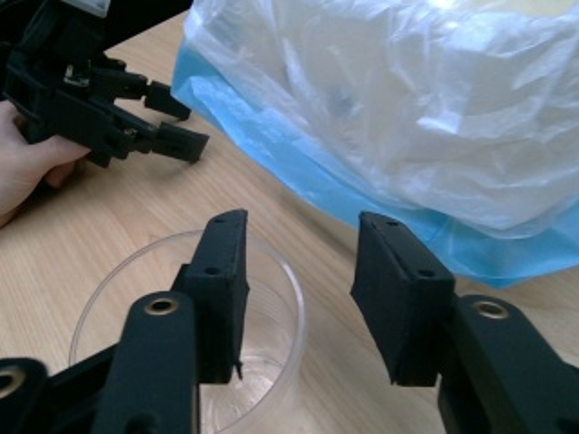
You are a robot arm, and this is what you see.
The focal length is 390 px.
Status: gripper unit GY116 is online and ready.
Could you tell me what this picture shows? It shows black gripper fingers by a clear cup on a wooden surface, with plastic bags and a second black gripper nearby.
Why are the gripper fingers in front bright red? They're black, not red.
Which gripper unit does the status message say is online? The status message says unit GY116 is online.
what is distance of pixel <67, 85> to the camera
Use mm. 247 mm
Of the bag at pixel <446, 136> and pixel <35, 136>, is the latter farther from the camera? yep
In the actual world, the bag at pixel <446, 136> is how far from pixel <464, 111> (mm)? 7 mm
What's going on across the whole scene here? A pair of black gripper fingers reaches in from the bottom, with one finger over a clear round container. White and blue plastic covers the upper right, while a hand is next to another black gripper at the upper left. Everything is set on a light wood-grain surface.
